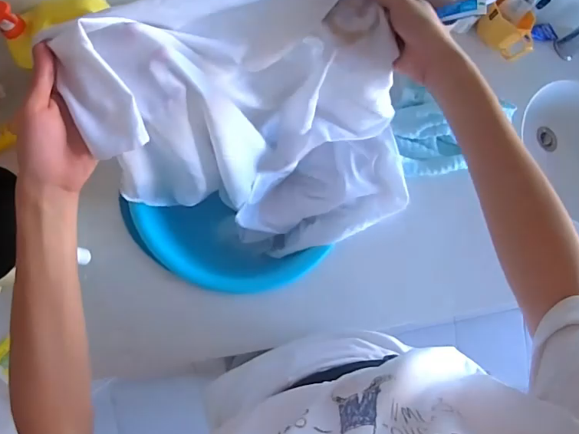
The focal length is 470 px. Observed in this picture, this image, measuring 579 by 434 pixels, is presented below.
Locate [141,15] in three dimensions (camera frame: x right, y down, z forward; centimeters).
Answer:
(-10.9, -16.8, 34.4)

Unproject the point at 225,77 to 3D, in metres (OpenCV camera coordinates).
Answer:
(-0.062, -0.147, 0.477)

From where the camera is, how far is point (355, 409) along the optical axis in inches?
13.67

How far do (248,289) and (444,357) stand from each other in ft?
1.36

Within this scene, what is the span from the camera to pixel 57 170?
0.35 m

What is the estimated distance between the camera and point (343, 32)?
0.44 m

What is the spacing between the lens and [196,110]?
428 mm

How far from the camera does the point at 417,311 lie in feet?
4.66

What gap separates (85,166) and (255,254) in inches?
18.21

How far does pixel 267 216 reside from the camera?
0.77 metres

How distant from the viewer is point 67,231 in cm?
36.7

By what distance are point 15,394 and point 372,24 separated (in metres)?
0.47

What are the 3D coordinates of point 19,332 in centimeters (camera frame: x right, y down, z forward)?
(-22.7, 8.9, 34.3)

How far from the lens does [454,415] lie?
33.9 centimetres

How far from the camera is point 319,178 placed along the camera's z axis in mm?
738

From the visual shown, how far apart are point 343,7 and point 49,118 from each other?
0.945 ft
